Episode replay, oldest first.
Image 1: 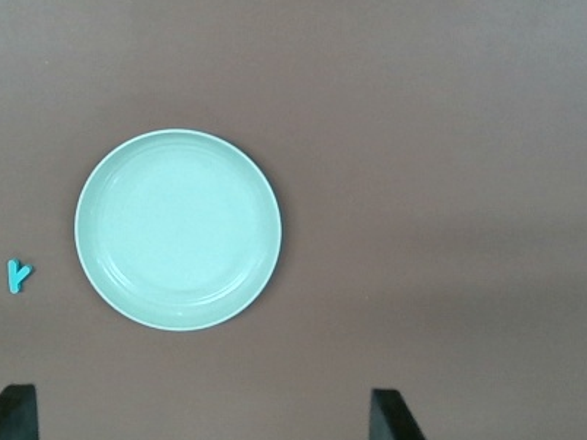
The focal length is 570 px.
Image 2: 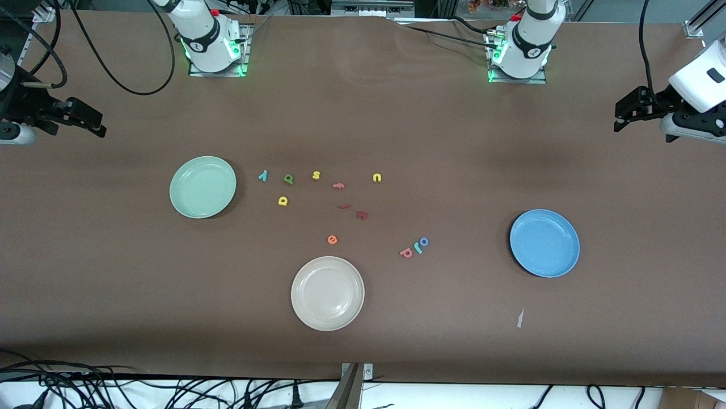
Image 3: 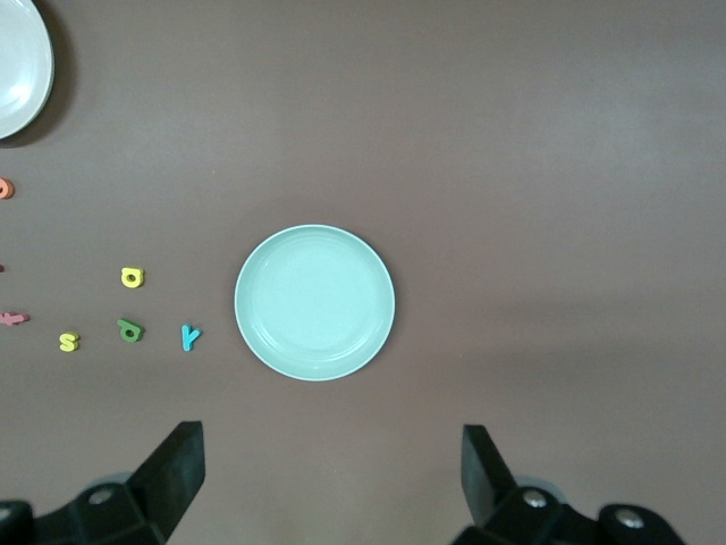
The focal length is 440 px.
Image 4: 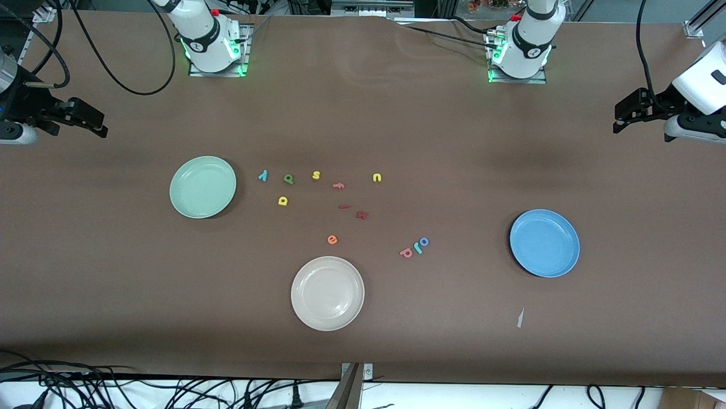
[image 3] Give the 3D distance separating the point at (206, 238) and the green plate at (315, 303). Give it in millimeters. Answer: 161 millimetres
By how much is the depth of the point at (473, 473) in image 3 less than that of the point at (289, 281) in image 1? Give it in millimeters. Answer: 451 millimetres
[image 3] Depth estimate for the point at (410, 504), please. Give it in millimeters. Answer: 616 millimetres
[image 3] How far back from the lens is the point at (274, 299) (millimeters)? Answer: 564 millimetres
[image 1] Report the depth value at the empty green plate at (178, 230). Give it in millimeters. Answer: 558 millimetres
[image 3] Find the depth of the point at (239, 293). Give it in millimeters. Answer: 544 millimetres
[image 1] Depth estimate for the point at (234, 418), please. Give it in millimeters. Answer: 610 millimetres
